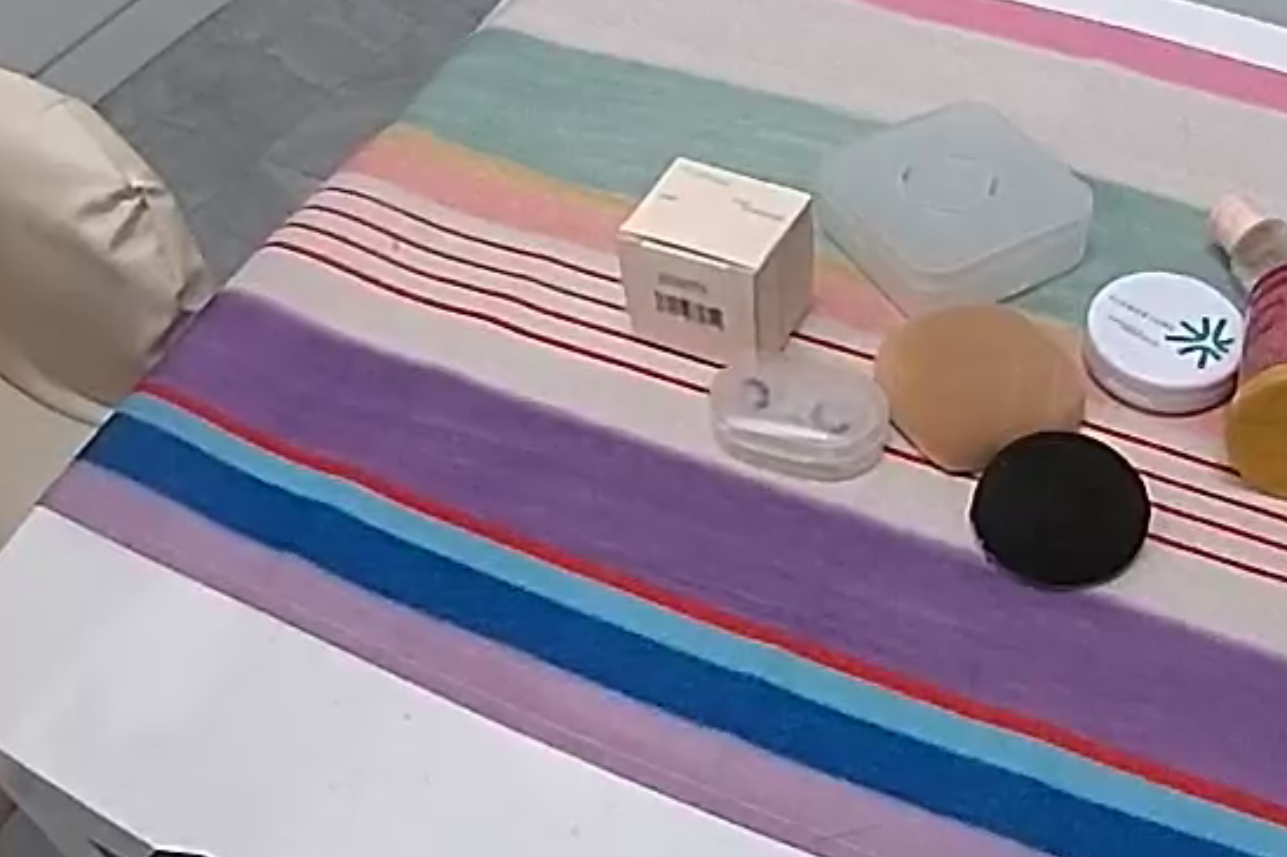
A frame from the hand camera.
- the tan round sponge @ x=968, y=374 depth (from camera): 47.3 cm
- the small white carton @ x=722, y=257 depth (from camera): 45.7 cm
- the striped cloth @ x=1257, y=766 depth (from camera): 39.5 cm
